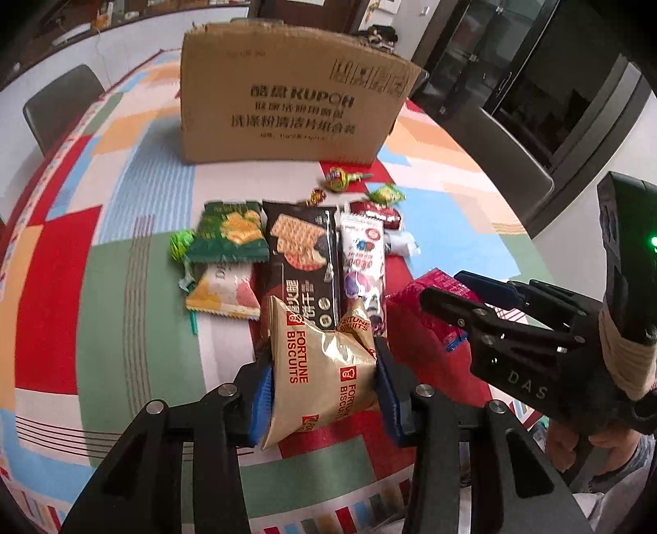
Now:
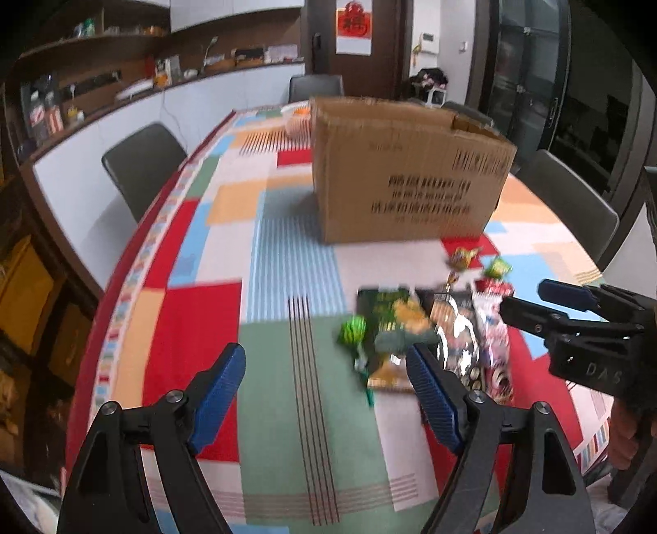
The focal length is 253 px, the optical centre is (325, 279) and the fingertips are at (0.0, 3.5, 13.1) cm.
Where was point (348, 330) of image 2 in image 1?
[173, 244]
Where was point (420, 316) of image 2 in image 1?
[252, 226]
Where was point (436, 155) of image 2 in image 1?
[307, 63]
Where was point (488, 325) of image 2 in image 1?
[356, 249]
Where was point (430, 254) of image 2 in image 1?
[302, 174]
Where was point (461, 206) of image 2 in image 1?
[343, 124]
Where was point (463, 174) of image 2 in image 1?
[344, 88]
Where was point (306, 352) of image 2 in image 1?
[140, 271]
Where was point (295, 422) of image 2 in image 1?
[121, 348]
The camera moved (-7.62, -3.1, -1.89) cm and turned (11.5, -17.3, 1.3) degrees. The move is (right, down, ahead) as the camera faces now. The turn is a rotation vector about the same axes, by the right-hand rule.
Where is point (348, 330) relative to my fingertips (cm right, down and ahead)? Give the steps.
Same point in image 1: (173, 244)
Lens distortion: too large to triangulate
Depth by eye: about 20.6 cm
Right of the camera = (x - centre x) * depth / focal length = (348 - 325) * 20.6 / 253 = 1.9 cm
Down from the camera = (y - centre y) * depth / focal length = (330 - 279) * 20.6 / 253 = 4.2 cm
From the fingertips = (right, down, depth) - fingertips = (1.9, 4.2, 20.6) - (0.0, 3.5, 13.1) = (1.9, 0.7, 7.5) cm
Between the fingers? no
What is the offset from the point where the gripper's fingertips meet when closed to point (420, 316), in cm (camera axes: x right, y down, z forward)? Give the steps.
Same point in image 1: (252, 226)
Lens distortion: too large to triangulate
Depth by eye: about 19.6 cm
Right of the camera: about 7.9 cm
Down from the camera: about 3.0 cm
From the fingertips = (right, down, depth) - fingertips = (7.9, 3.0, 19.6) - (0.0, 3.5, 13.1) = (7.9, -0.5, 6.5) cm
Between the fingers? no
